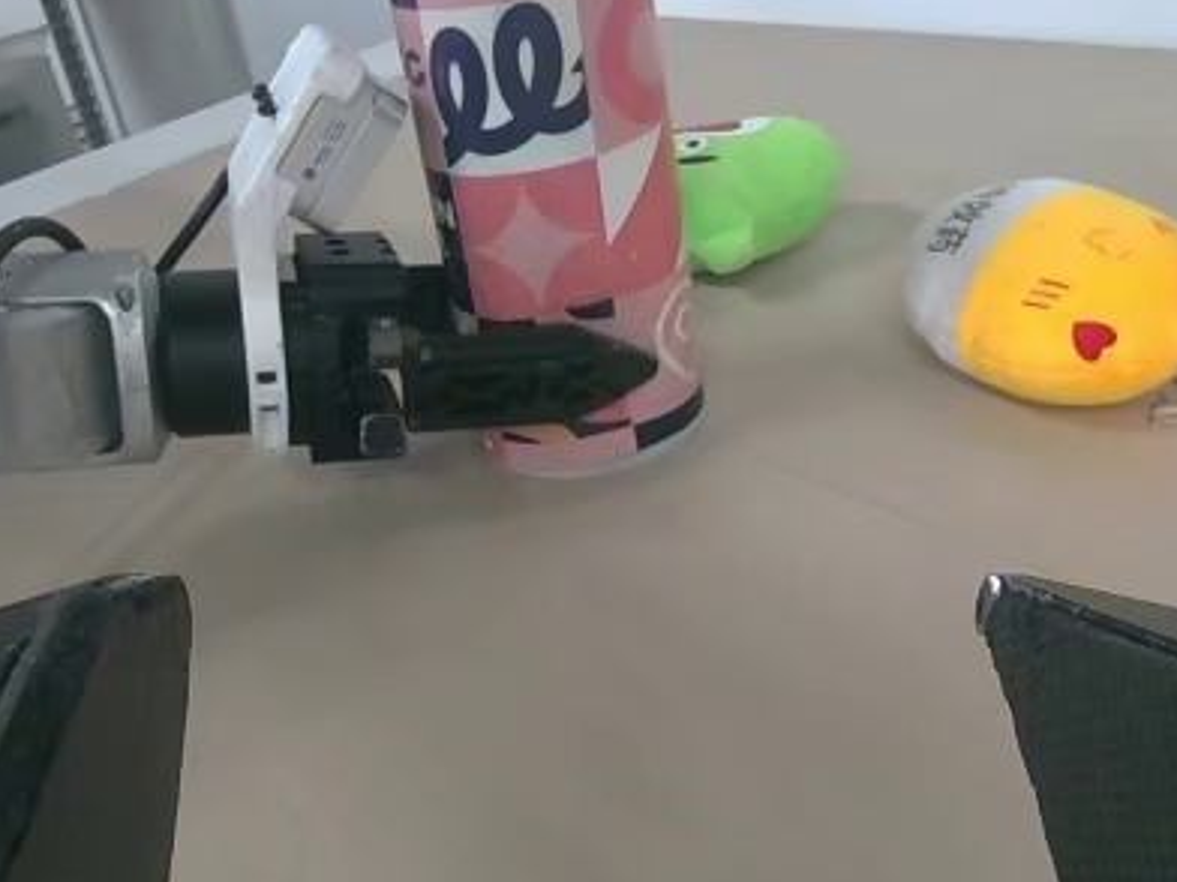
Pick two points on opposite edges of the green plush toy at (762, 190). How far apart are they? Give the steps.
Real span ~ 5.2 cm
Endpoints: (756, 118), (769, 255)
Apparent span = sqrt((769 - 756)**2 + (255 - 118)**2) = 138 px
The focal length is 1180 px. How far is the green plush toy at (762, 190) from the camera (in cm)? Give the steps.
Depth = focal length * real span / apparent span = 1180 * 5.2 / 138 = 44.5 cm
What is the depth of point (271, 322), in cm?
30.8
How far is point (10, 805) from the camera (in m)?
0.06
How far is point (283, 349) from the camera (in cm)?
31.1
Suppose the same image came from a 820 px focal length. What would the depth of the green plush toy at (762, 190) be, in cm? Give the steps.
Depth = focal length * real span / apparent span = 820 * 5.2 / 138 = 30.9 cm
